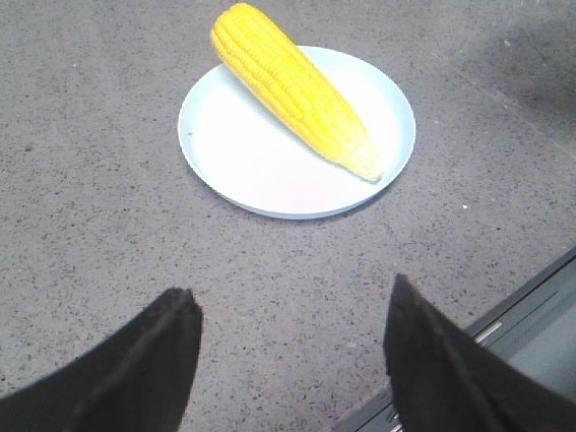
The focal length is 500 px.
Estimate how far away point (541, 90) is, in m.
0.442
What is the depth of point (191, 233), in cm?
34.8
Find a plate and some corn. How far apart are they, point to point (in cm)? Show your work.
Plate: at (239, 148), depth ≈ 39.1 cm
Corn: at (250, 44), depth ≈ 38.4 cm
Offset across the image ≈ 8.0 cm
Depth offset = 39.1 - 38.4 = 0.7 cm
Distance = sqrt(offset across the image^2 + depth offset^2) = sqrt(8.0^2 + 0.7^2) = 8.0 cm
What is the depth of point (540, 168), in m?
0.388
